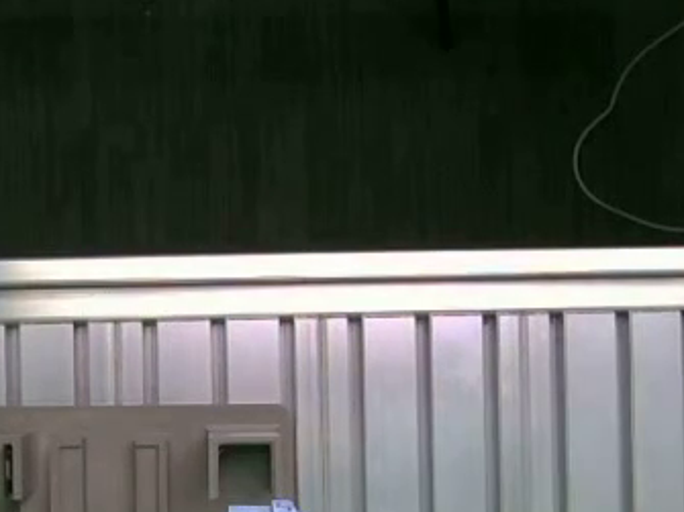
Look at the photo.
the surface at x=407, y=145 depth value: 1.36 meters
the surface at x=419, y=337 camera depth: 0.48 meters
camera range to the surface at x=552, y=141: 1.40 meters
